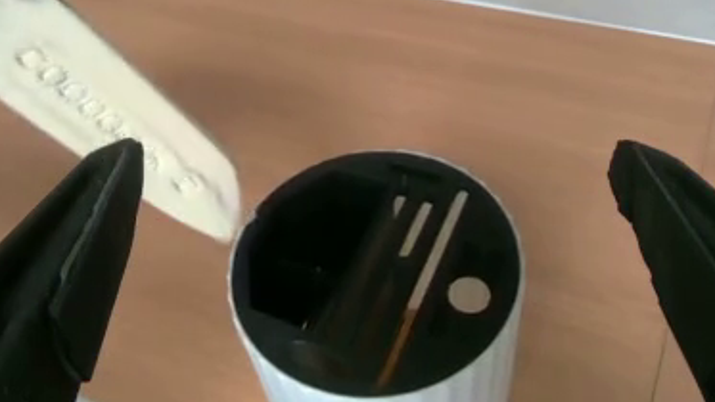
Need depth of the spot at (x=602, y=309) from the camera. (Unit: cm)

50.7 centimeters

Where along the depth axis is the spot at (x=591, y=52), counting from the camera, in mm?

699 millimeters

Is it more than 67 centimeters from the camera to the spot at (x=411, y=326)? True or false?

false

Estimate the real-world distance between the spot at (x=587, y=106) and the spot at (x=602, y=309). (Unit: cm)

25.0 centimeters

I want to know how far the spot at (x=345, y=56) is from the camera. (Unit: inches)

30.6 inches

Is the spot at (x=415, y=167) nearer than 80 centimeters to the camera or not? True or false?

true

